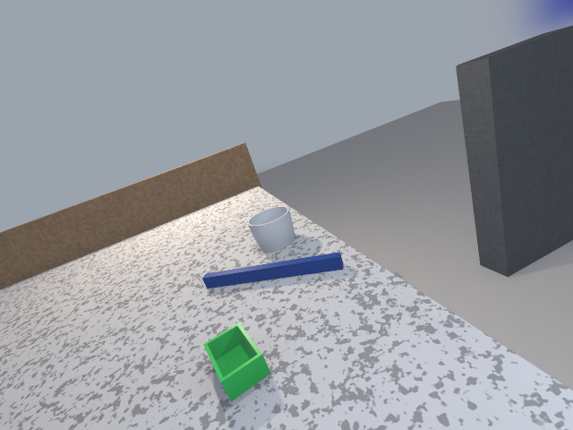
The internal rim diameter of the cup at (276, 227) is 0.086 meters.
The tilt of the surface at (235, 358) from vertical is 90 degrees.
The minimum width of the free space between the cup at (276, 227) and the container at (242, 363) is 0.241 meters.
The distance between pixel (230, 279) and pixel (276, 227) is 0.136 meters.
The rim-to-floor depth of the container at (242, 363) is 0.026 meters.
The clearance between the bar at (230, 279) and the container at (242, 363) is 0.140 meters.
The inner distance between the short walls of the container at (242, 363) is 0.070 meters.
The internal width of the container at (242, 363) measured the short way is 0.043 meters.
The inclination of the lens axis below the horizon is 19 degrees.
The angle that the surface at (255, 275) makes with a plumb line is 1 degree.
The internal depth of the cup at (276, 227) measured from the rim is 0.063 meters.
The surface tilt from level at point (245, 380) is 90 degrees.
